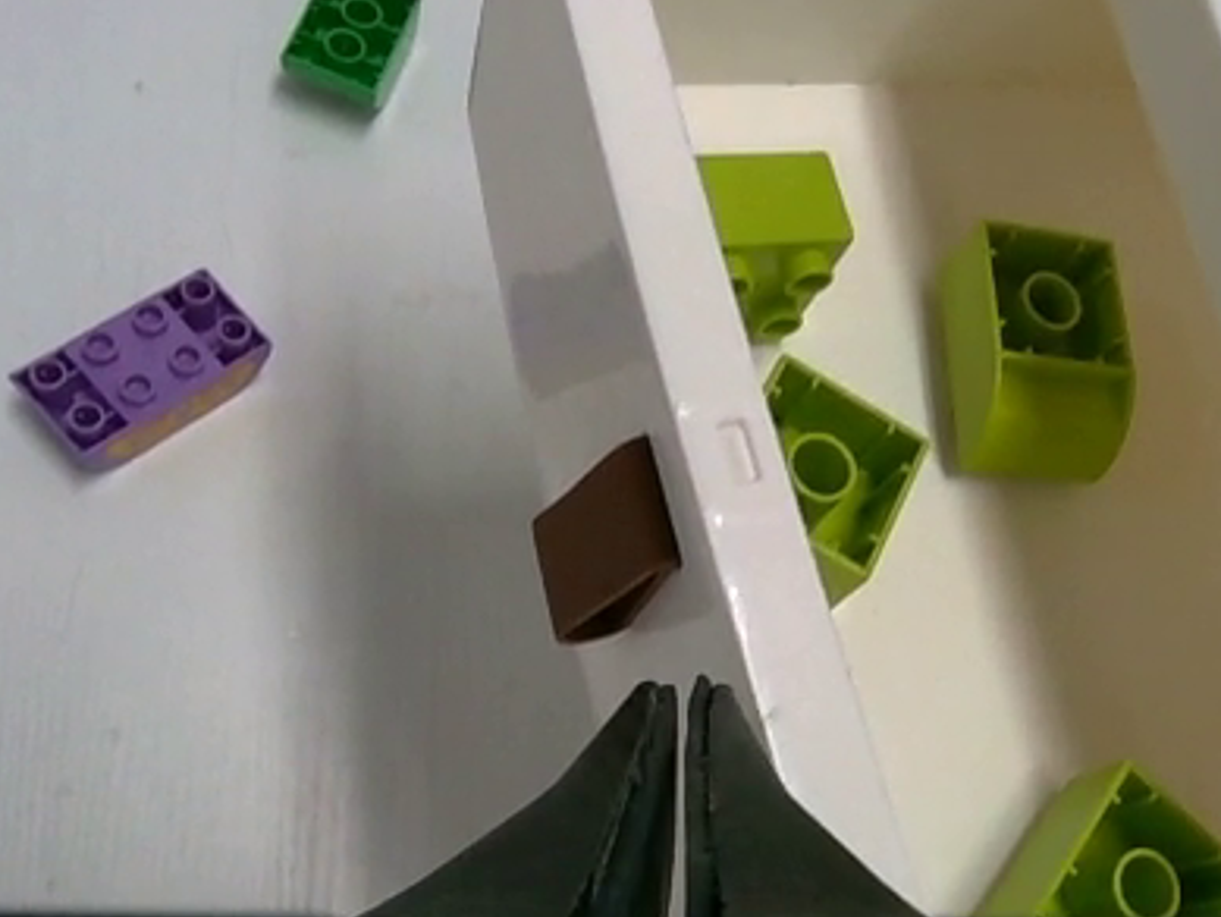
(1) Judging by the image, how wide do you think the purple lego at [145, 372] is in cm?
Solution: 3.6 cm
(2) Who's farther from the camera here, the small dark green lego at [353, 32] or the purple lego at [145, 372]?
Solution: the small dark green lego
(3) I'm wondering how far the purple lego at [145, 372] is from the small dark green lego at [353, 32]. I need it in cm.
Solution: 14.4 cm
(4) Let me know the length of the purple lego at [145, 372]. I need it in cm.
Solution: 6.1 cm
